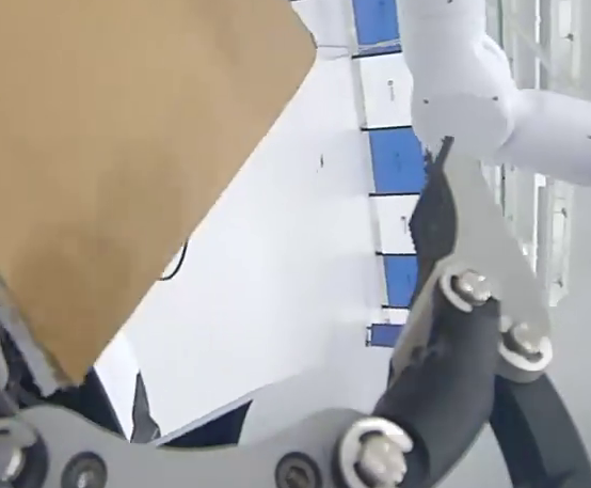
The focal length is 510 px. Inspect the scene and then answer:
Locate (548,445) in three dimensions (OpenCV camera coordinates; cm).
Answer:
(3.6, 2.8, 8.8)

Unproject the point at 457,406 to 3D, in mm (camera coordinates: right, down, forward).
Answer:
(21, 21, 79)

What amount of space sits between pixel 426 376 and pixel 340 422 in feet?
0.052

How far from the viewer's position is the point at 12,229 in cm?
9.8

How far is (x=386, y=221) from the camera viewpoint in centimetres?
605.5

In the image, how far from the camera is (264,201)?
294.1cm

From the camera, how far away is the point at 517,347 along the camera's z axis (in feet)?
0.309

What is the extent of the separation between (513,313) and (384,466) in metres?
0.039

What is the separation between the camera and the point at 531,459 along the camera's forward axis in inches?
3.51

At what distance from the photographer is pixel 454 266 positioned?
0.314 ft

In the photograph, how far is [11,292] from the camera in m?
0.095

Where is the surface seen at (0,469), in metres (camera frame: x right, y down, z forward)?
(-0.034, 0.026, 0.060)

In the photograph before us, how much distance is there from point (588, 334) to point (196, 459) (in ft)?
1.430

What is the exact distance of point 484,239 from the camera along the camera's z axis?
0.104m

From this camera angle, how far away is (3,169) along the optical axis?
99mm
